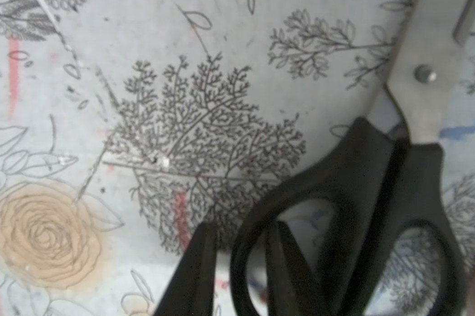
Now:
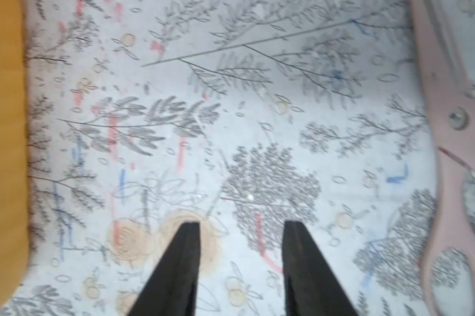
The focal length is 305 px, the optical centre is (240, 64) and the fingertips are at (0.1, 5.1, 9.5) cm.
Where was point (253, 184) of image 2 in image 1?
[169, 137]
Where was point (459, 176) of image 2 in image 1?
out of view
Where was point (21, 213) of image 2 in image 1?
out of view
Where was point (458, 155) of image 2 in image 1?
out of view
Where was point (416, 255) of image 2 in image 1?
[468, 261]
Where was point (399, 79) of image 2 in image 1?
out of view
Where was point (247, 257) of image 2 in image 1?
[160, 263]
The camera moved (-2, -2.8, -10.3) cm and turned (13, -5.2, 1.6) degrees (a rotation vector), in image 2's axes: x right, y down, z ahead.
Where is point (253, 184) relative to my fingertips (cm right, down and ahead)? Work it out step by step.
Match in image 1: (169, 137)
Lens distortion: small
Corrected for the turn = (169, 137) rotated by (-13, 5.2, -1.6) degrees = (196, 216)
Disparity in x = 196 − 253 = -57 px
Pixels from centre = 196 − 240 = -44 px
Depth = (focal length × move right − pixels from centre × move ahead) ÷ disparity = (305 × (-2) − (-44) × (-10.3)) ÷ (-57) = (-610 − 453.2) ÷ (-57) = -1063.2 ÷ (-57) = 18.7 cm
Right of the camera ≈ 0.8 cm
Down from the camera ≈ 6.8 cm
Offset = (right, down, depth) − fingertips = (0.8, 6.8, 18.7) − (0.1, 5.1, 9.5) = (0.7, 1.7, 9.2) cm
Between the fingers? no
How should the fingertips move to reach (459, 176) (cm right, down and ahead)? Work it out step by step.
Match in image 1: out of view, so can't triangulate
Depth by eye ≈ 16.6 cm
Right of the camera ≈ 11.9 cm
Down from the camera ≈ 5.7 cm
Offset = (right, down, depth) − fingertips = (11.9, 5.7, 16.6) − (0.1, 5.1, 9.5) = (11.8, 0.6, 7.1) cm
Between the fingers? no
